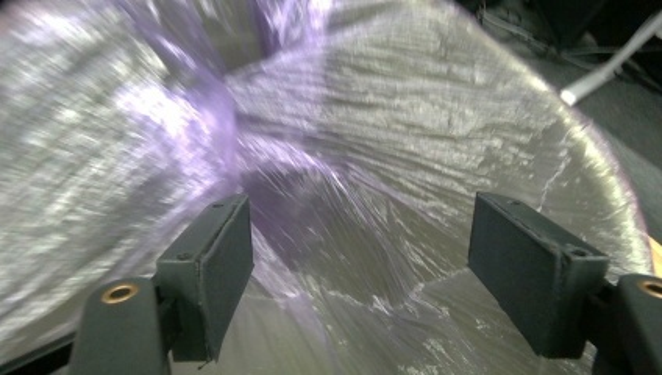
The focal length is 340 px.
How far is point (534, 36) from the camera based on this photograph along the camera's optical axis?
163.7cm

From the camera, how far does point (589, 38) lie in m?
1.605

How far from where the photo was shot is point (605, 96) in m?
1.507

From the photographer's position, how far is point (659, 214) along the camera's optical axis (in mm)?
1219

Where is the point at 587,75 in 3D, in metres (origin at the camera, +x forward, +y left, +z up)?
(1.509, -1.154, 0.501)

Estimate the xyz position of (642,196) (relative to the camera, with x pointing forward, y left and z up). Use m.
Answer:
(1.249, -1.157, -0.031)

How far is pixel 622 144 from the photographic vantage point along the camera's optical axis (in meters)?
1.369

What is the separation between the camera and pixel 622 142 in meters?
1.373

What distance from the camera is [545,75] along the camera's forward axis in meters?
1.521

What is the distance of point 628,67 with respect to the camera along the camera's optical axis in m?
1.569

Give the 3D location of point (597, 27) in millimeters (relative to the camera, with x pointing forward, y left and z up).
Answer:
(1554, -1230, 739)

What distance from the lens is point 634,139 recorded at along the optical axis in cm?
139.2
